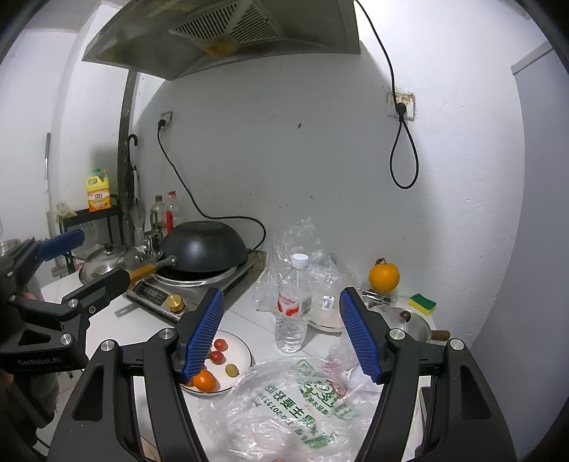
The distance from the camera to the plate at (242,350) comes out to 40 cm.
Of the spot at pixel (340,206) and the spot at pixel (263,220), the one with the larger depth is the spot at pixel (263,220).
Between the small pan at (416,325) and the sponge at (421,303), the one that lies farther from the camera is the sponge.
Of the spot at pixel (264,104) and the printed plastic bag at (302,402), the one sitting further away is the spot at pixel (264,104).
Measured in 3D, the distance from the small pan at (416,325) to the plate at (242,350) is 41 cm.
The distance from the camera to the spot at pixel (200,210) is 89 cm.
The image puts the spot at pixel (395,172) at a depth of 59 cm.
